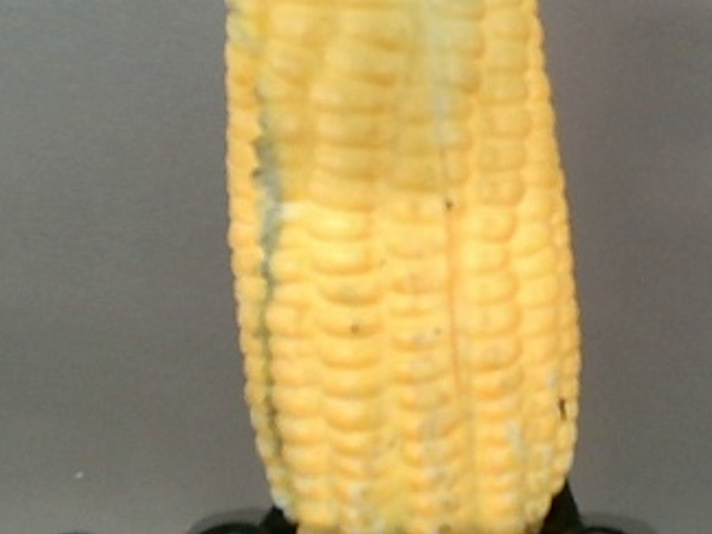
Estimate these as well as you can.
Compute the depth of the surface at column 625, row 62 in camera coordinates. 19.5 cm
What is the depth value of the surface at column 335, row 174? 10.8 cm
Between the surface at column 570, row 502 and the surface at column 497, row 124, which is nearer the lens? the surface at column 497, row 124
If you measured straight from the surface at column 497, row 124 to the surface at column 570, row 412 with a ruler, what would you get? 4.5 cm
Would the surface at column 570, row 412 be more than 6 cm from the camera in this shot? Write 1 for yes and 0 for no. 1
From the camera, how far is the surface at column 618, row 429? 23.3 cm
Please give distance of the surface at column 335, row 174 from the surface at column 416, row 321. 2.2 cm
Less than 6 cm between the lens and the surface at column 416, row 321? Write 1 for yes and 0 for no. 0
